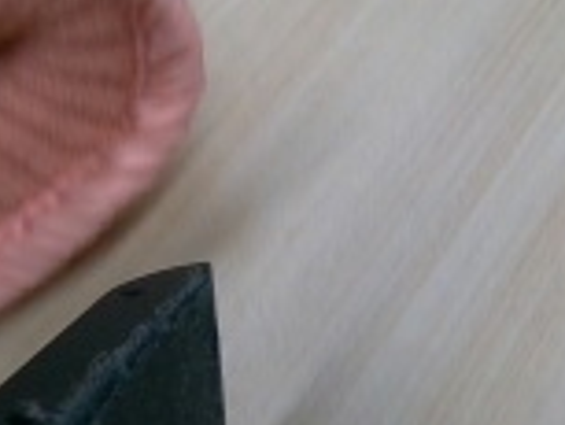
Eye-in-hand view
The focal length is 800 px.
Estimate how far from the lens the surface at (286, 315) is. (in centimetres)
Looks like 12.8 cm.
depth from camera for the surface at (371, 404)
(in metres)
Around 0.119 m.
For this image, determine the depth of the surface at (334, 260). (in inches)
Roughly 5.2 in from the viewpoint.
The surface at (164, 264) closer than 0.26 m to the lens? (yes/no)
Yes
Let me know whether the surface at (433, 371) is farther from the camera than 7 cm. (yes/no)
Yes
